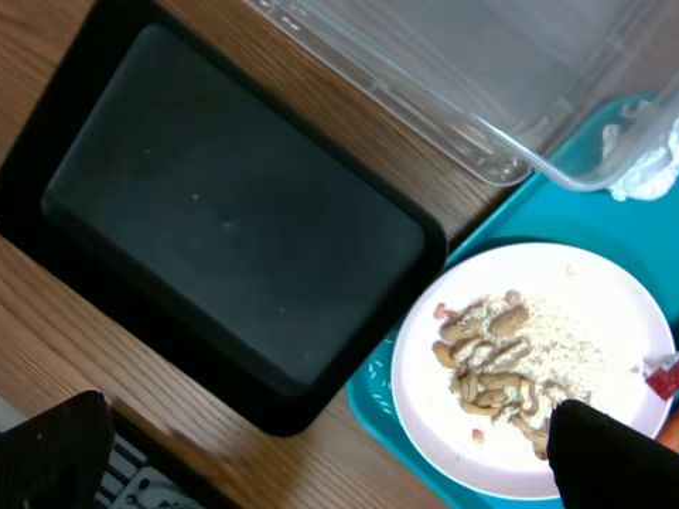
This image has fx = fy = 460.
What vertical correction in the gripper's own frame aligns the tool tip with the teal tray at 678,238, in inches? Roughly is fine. The gripper should go 2 in down.
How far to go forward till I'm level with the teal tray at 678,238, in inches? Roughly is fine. Approx. 8 in.
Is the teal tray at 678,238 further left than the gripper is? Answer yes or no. No.
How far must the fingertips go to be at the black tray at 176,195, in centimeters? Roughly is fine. Around 27 cm to the black tray at 176,195.
